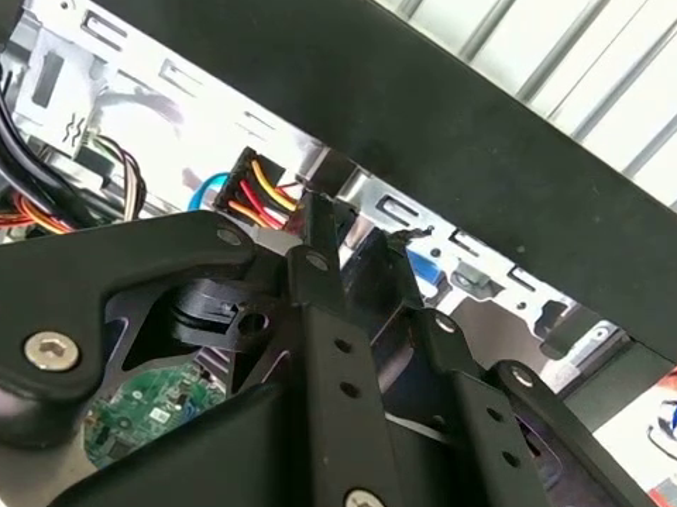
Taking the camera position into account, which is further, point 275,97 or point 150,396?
point 150,396

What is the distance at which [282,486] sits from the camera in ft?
0.225

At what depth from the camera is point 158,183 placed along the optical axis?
1.117ft

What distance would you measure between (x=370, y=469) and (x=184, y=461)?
23 mm

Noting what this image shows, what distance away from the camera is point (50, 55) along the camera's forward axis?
0.247 metres

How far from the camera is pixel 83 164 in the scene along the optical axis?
0.327m

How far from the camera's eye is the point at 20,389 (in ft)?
0.202

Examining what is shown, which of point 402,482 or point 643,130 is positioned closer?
point 402,482

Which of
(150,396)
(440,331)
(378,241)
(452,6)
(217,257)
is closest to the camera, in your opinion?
(217,257)

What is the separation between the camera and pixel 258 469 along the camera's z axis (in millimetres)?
69

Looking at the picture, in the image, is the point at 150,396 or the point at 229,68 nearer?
the point at 229,68

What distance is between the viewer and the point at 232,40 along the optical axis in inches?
5.44

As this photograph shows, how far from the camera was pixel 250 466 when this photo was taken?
6.9 cm

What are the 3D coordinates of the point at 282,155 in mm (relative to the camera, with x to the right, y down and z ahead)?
(-16, -27, 155)

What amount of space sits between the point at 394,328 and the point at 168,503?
86 mm

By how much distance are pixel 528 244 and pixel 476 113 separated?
4.1 cm

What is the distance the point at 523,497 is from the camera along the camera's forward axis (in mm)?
78

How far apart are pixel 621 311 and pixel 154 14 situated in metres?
0.154

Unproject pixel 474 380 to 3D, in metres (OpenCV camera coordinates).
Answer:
(0.025, 0.024, 0.104)

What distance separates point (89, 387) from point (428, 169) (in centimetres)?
10.9

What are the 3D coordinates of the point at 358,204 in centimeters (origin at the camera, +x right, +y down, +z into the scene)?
(0.6, -1.4, 16.2)

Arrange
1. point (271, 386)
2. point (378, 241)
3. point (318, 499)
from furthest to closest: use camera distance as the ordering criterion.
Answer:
point (378, 241)
point (271, 386)
point (318, 499)

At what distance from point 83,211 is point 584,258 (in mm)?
207
